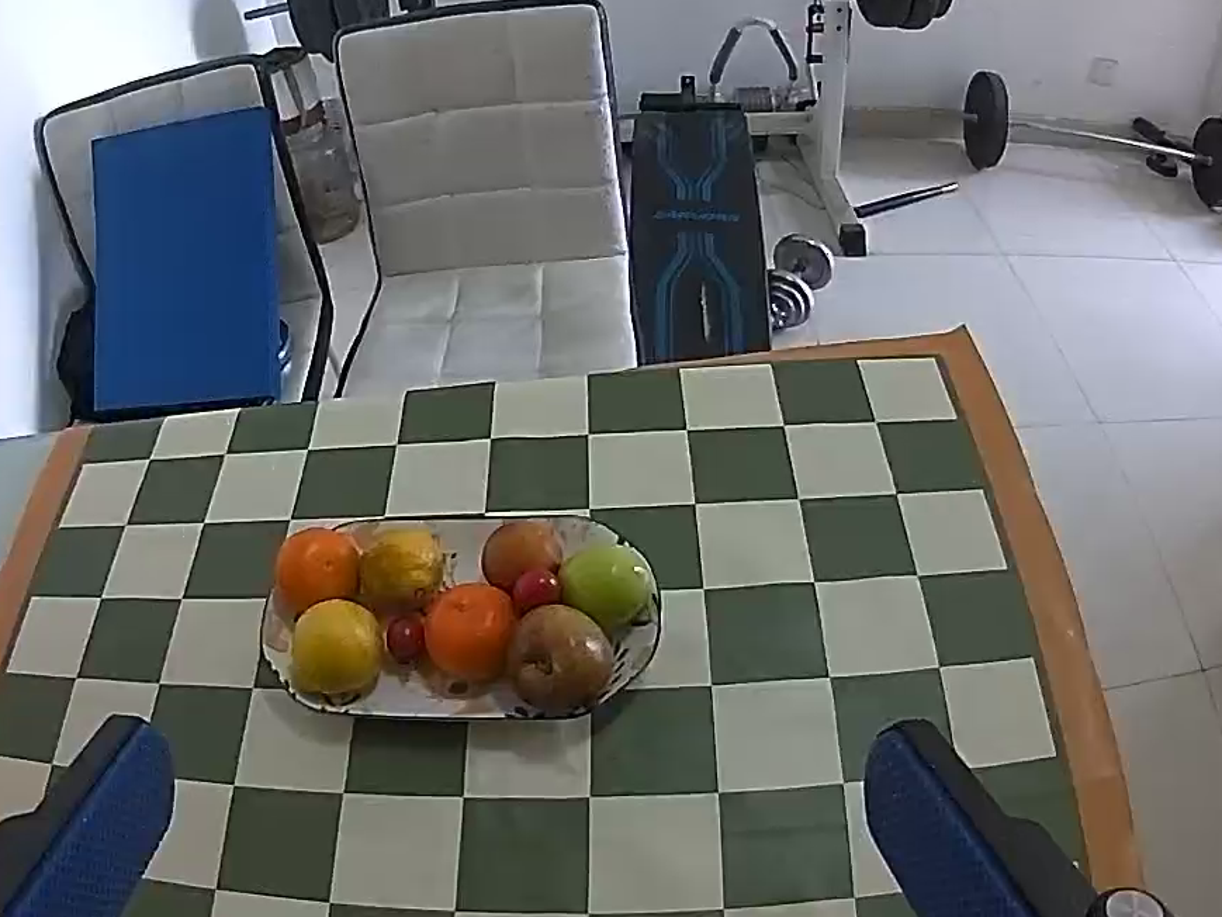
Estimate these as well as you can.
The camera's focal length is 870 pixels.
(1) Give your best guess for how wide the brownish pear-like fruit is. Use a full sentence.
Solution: The span of the brownish pear-like fruit from edge to edge is 6.4 cm.
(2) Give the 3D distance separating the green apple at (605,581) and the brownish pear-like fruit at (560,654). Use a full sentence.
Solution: The green apple and the brownish pear-like fruit are 6.7 cm apart.
